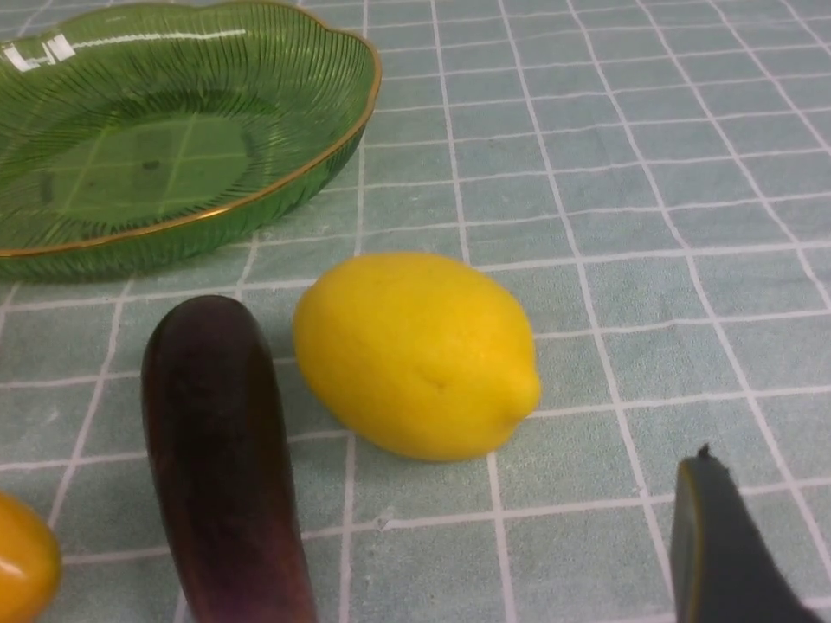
Operator: I need the width of the lemon.
1: 16 centimeters
2: 8 centimeters
Robot: 2: 8 centimeters
Operator: How far from the camera would you say the lemon is?
1: 15 centimeters
2: 24 centimeters
Robot: 2: 24 centimeters
Operator: Tell me how far into the scene the eggplant @ [212, 409] sits, measured from the camera.
1: 32 centimeters
2: 22 centimeters
Robot: 2: 22 centimeters
